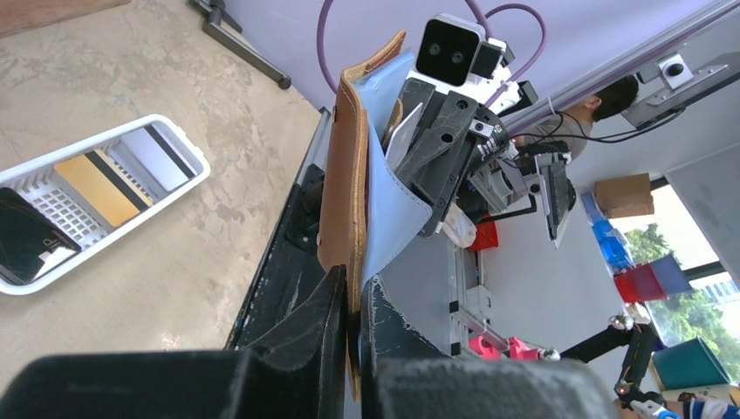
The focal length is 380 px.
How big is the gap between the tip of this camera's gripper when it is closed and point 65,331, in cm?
38.4

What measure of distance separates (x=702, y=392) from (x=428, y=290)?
1990 mm

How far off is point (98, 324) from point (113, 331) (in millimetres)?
17

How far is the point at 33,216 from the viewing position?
1.176 feet

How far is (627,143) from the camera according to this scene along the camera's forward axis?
262.8 centimetres

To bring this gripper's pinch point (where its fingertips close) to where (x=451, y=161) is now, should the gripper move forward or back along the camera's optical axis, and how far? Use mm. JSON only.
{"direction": "forward", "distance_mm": 110}

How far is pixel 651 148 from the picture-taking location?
264.9 cm

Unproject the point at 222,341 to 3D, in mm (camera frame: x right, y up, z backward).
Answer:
(-199, -168, -486)

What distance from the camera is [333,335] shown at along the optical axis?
8.2cm

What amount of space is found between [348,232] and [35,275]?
1.246 ft

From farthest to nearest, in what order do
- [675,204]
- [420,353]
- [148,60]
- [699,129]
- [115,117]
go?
[675,204], [699,129], [148,60], [115,117], [420,353]

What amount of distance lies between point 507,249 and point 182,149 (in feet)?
9.62

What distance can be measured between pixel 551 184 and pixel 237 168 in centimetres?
59.3

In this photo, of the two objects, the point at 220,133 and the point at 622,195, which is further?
the point at 622,195

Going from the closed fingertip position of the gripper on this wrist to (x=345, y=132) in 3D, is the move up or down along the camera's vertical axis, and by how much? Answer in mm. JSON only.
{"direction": "up", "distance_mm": 51}

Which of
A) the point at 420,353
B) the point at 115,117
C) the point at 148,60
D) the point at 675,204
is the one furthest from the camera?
the point at 675,204

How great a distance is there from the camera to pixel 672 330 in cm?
231.0

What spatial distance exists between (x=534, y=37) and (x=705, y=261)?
99.75 inches

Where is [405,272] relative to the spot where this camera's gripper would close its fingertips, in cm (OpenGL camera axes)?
(7.6, -11.4, -71.7)

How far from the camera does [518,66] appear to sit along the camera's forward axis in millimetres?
762

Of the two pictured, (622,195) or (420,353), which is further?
(622,195)

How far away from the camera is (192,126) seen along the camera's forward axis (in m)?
0.59

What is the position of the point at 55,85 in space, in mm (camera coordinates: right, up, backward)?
(-395, 157, -457)

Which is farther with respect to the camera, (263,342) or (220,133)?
(220,133)

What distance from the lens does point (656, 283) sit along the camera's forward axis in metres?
2.31

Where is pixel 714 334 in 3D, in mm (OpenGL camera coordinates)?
(1973, -710, -2164)

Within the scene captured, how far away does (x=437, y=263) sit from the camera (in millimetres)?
998
